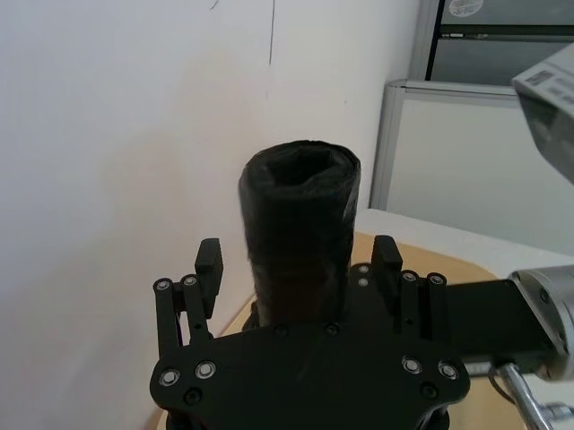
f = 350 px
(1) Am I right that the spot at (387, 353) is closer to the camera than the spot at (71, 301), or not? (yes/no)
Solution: yes
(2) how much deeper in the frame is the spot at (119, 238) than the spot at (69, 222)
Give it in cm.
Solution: Depth difference is 3.2 cm.
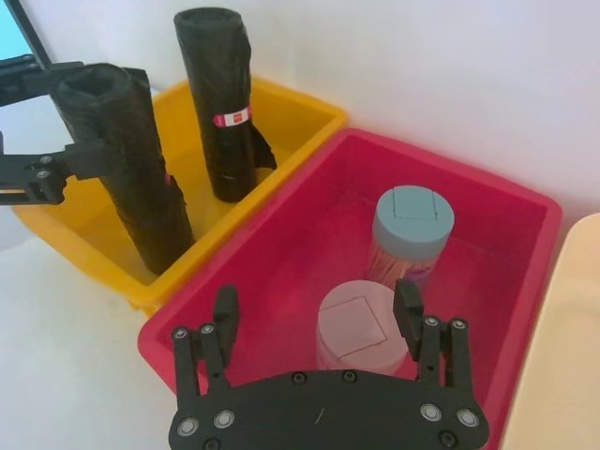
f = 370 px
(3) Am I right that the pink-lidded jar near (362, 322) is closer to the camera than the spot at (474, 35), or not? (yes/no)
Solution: yes
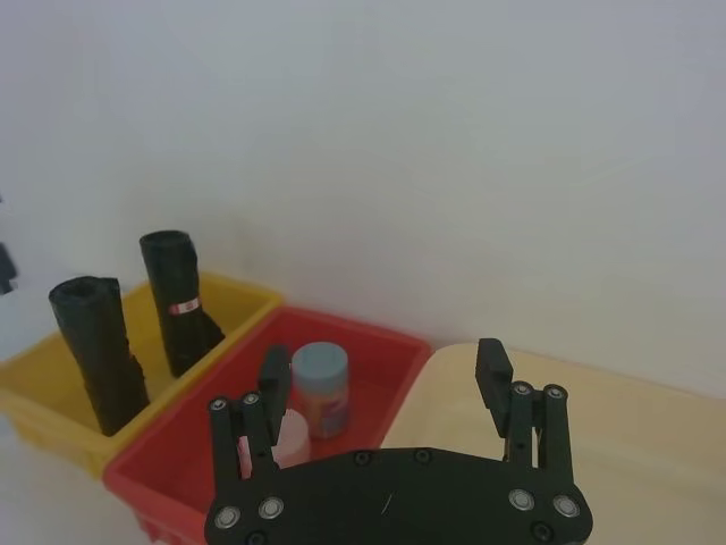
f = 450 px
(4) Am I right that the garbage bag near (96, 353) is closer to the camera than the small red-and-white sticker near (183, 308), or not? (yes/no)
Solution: yes
